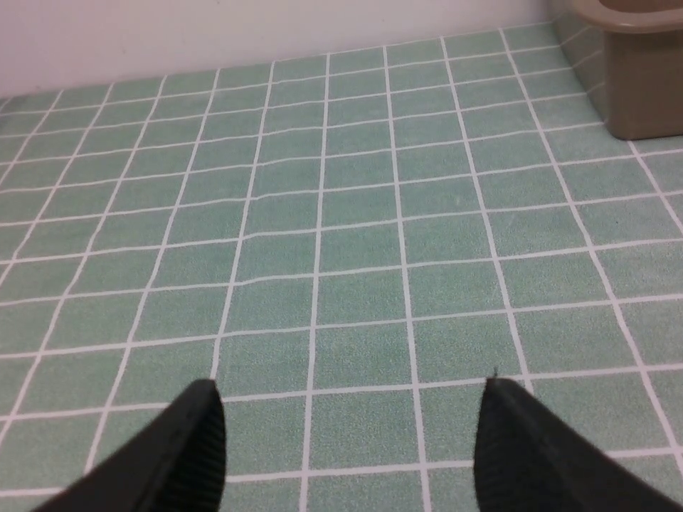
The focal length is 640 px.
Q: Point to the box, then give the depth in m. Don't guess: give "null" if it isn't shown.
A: (682, 93), 0.372 meters
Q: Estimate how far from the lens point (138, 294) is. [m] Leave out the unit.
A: 0.364
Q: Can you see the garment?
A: nope
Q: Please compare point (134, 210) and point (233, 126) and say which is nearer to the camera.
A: point (134, 210)
